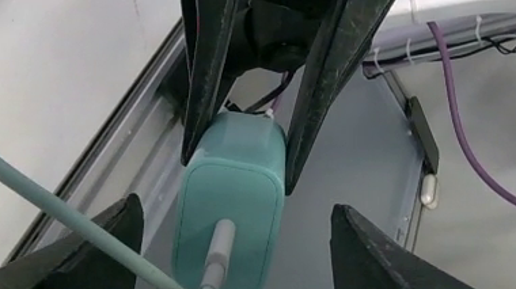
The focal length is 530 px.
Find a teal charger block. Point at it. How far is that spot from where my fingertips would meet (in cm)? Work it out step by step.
Where the fingertips would meet: pixel (236, 213), depth: about 14.9 cm
Teal charger block: pixel (234, 177), depth: about 13.7 cm
Ahead = object depth - fingertip depth = 13.7 - 14.9 = -1.2 cm
Right of the fingertips: about 0.0 cm
Down from the fingertips: about -1.1 cm
Distance = sqrt(ahead^2 + right^2 + down^2) = sqrt((-1.2)^2 + 0.0^2 + (-1.1)^2) = 1.6 cm
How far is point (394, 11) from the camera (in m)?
0.467
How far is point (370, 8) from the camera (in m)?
0.153
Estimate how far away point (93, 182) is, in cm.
45.4
